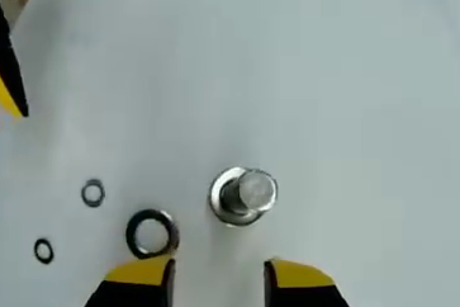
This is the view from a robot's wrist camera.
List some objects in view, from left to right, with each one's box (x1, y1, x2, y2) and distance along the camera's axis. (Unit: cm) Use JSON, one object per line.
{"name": "black rubber ring", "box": [125, 209, 179, 259], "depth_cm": 16.7}
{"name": "silver metal cylinder", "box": [209, 167, 278, 226], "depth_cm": 10.8}

